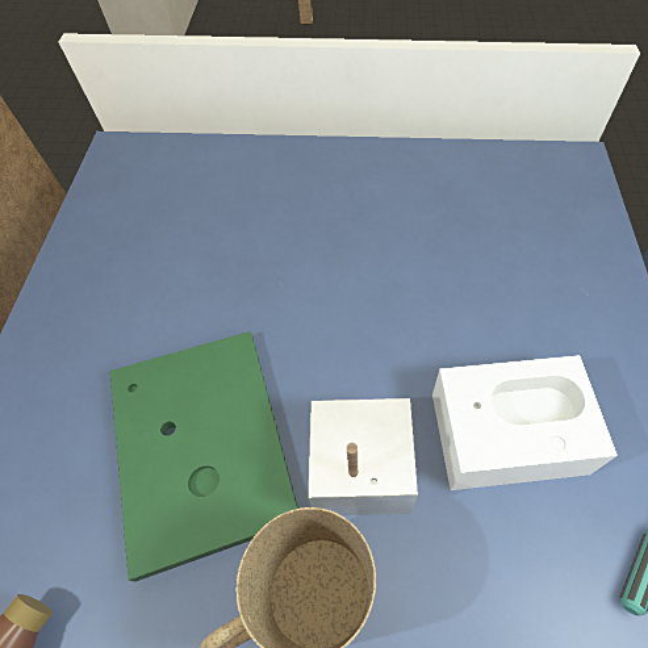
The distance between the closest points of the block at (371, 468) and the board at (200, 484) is 1.3 centimetres.
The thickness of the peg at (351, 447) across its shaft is 0.8 centimetres.
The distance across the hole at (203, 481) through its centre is 2.8 centimetres.
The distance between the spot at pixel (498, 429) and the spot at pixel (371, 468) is 11.5 centimetres.
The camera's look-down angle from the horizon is 58°.
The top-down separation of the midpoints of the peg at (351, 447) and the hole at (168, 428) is 18.5 centimetres.
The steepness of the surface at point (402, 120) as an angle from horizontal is 90°.
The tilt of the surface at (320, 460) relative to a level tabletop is 0°.
